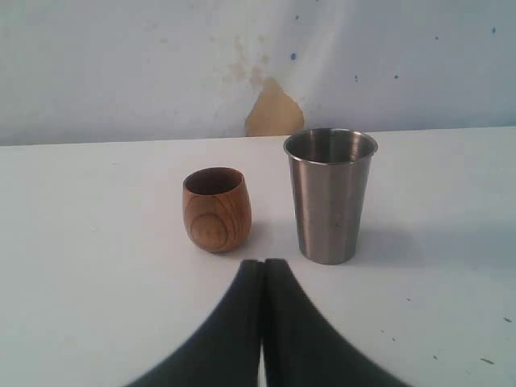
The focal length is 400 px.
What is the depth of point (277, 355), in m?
0.076
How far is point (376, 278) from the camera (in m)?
0.375
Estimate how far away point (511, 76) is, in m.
0.670
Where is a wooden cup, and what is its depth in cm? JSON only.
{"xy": [215, 197], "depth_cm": 37.8}
